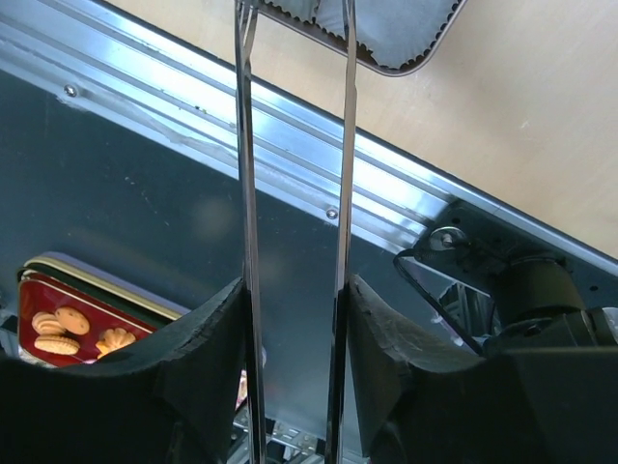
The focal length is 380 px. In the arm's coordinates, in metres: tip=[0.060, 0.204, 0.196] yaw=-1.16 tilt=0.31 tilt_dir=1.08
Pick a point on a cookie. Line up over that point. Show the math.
Cookie: at (71, 319)
Where the gripper would land: (348, 129)
Offset right in the image: about -0.323 m
Offset up in the image: about -0.243 m
Image right, in the arm's axes = (cos(yaw), sin(yaw)) = (cos(-1.16), sin(-1.16)) = (0.399, -0.917)
Image up, in the arm's axes = (-sin(yaw), cos(yaw)) = (0.917, 0.399)
Move = offset right * image right + offset up * image up = -0.323 * (0.399, -0.917) + (-0.243) * (0.917, 0.399) = (-0.352, 0.199) m
New position = tip + move = (0.060, 0.204) + (-0.352, 0.199) = (-0.292, 0.403) m
Length of the move = sqrt((-0.352)^2 + 0.199^2) = 0.404 m
Lined up to begin with (within 0.02 m)? 0.404 >= 0.02, so no
